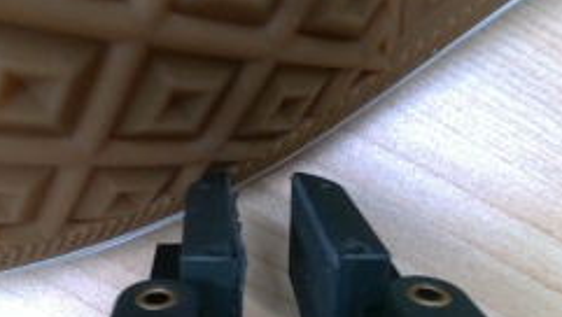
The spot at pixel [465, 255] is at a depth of 0.12 m.
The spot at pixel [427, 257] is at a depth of 0.12 m.
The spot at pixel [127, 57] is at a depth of 0.07 m.
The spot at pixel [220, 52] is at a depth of 0.07 m.
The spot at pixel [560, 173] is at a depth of 0.13 m.
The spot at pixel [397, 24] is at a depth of 0.09 m.
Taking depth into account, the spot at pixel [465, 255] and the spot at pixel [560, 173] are 0.03 m apart.
